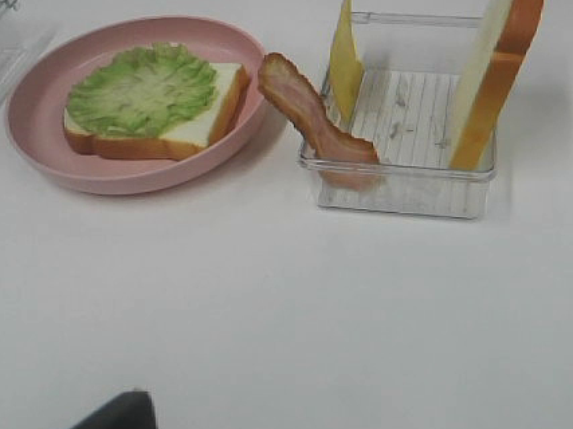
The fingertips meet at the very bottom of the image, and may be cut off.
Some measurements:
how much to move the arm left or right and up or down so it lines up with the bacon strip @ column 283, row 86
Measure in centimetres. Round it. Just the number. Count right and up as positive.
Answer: -6, 2
